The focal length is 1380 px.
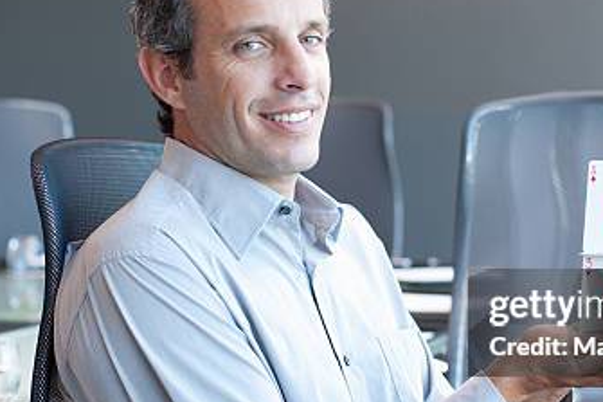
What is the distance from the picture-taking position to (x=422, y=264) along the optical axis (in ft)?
13.0

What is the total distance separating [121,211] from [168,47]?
0.20 m

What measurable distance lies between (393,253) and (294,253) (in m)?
2.37

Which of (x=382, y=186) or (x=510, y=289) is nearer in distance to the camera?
(x=510, y=289)

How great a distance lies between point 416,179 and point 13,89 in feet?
6.61

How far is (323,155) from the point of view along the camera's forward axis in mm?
3914

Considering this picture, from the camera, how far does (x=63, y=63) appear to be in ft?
20.7

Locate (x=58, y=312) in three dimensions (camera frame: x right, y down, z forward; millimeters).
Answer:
(-240, 111, 1380)

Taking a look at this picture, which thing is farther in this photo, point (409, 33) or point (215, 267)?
point (409, 33)

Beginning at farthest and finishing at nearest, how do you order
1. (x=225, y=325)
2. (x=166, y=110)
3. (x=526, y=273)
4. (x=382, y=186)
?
(x=382, y=186) → (x=526, y=273) → (x=166, y=110) → (x=225, y=325)

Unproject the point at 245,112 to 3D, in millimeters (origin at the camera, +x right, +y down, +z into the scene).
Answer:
(-59, -94, 1476)

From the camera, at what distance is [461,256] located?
2.24 metres

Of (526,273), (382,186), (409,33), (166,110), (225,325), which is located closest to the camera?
(225,325)

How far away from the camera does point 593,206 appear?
149cm

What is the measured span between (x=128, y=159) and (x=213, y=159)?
17 centimetres

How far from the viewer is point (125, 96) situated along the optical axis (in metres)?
6.19

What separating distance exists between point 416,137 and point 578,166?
351 centimetres

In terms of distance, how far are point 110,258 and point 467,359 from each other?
3.26ft

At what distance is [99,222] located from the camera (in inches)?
61.5

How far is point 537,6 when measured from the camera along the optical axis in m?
5.49

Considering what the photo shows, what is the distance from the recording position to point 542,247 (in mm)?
2193

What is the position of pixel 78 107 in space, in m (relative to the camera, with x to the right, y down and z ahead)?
(-1.00, -0.42, 6.28)
